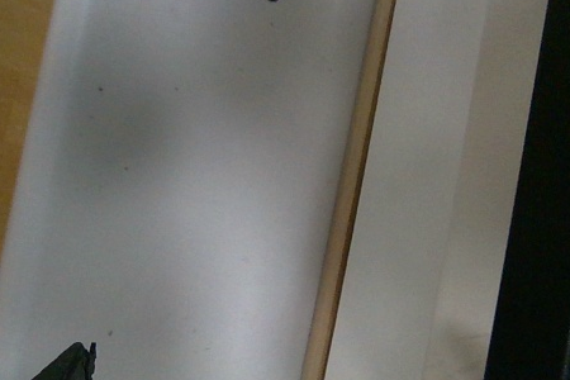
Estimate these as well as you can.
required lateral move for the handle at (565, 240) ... Right
